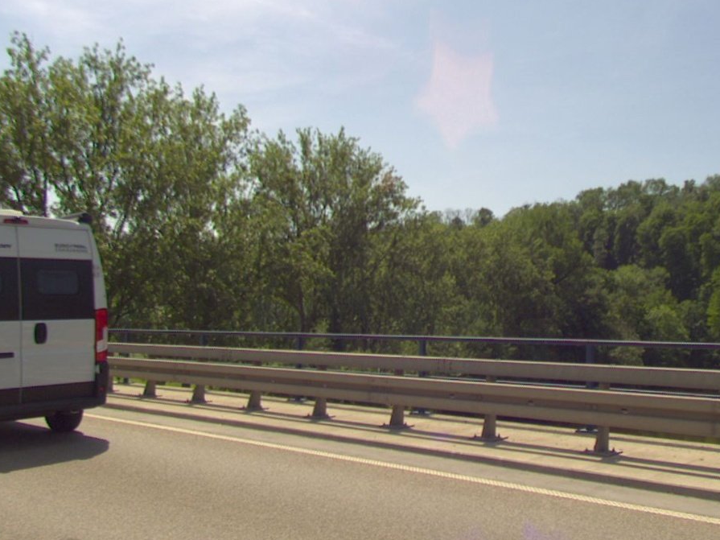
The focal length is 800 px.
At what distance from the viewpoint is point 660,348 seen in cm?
802

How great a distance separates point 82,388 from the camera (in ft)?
25.3

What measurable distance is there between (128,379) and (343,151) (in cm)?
6428

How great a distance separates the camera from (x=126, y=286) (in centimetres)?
895

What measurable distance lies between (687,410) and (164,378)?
5.08 meters

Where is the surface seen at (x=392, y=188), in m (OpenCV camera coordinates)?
(2.95, -7.06, 72.60)

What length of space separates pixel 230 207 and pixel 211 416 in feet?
123

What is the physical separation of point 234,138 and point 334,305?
19.3m

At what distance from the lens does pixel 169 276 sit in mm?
8424

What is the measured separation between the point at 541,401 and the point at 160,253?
4129 mm

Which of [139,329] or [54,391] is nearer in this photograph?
[54,391]

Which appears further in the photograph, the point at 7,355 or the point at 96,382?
the point at 96,382

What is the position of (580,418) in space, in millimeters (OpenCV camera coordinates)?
(2016, 1329, 7215)

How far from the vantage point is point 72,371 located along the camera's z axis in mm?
7643

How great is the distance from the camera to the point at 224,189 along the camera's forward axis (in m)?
46.1

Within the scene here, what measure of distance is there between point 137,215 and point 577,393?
4.70 meters

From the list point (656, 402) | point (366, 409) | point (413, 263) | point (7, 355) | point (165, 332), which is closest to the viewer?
point (656, 402)

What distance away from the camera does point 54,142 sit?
40952 mm

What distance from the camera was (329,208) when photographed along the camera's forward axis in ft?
241

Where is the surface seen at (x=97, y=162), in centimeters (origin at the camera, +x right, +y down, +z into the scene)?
(-1304, -517, 4104)

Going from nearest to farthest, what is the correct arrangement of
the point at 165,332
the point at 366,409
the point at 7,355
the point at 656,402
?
1. the point at 656,402
2. the point at 7,355
3. the point at 165,332
4. the point at 366,409

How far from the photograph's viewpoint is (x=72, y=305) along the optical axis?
770 cm

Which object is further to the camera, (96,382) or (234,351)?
(234,351)
